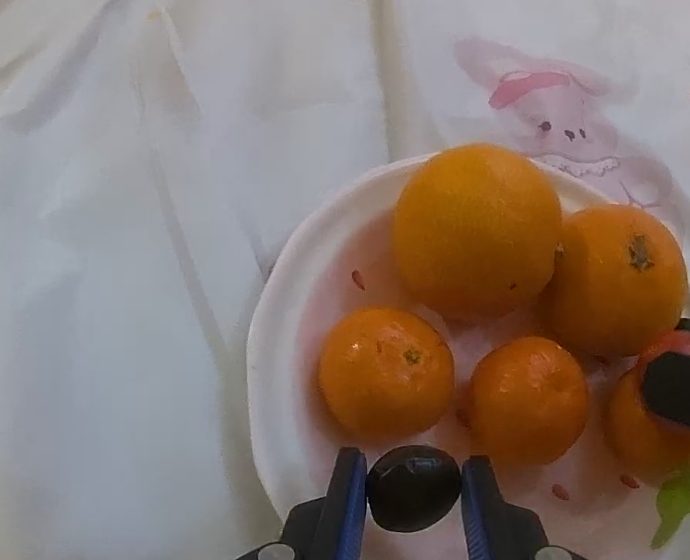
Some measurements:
Question: Does the camera see the surface at 474,356 from a shorter distance than the surface at 315,490?
Answer: No.

Question: If I'm looking through this camera, how far away is the surface at 34,343? Reply in plain English.
Answer: The surface at 34,343 appears at a camera distance of 136 millimetres.

Question: Guess how far the surface at 317,329 is from the lens. Reply in plain English.
Answer: The camera depth at the surface at 317,329 is 158 millimetres.

Question: What's nearer the camera in this picture, the surface at 644,110 or the surface at 21,308? Reply in plain English.
Answer: Looking at the surface at 644,110 and the surface at 21,308, the camera sits closer to the surface at 21,308.

Question: Check whether the distance from the camera to the surface at 435,315 exceeds 350 millimetres.
Answer: No.

Question: Using depth, how far is the surface at 34,343 from the surface at 474,356? Reply in plain English.
Answer: From the surface at 34,343 to the surface at 474,356 it is 160 millimetres.

Question: how far away is the surface at 644,110 from the surface at 317,329
Reply in plain English.
Answer: The straight-line distance between the surface at 317,329 and the surface at 644,110 is 236 millimetres.

